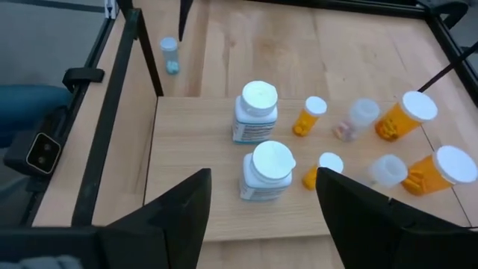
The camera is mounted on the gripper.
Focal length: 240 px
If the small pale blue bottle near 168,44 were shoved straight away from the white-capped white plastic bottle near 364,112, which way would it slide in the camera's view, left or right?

Left

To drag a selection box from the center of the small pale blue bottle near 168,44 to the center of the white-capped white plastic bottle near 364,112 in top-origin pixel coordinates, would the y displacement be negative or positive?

Positive

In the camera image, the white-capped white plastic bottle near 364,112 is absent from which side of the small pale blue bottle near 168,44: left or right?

Left

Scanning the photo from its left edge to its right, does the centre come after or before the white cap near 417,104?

Before

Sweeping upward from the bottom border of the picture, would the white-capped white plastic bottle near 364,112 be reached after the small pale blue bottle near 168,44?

No

